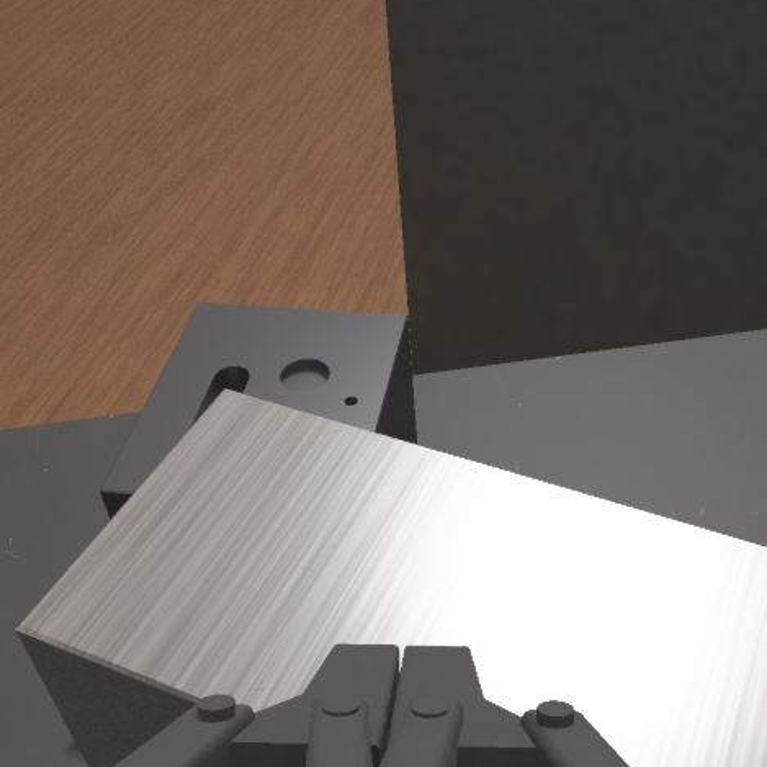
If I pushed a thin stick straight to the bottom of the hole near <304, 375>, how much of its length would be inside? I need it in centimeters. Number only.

0.4

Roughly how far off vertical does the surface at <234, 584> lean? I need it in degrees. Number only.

90

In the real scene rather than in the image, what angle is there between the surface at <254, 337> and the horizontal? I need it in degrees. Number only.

0

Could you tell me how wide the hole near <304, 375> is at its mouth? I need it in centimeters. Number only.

1.6

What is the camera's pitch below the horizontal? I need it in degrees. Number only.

42

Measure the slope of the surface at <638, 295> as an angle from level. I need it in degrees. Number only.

90

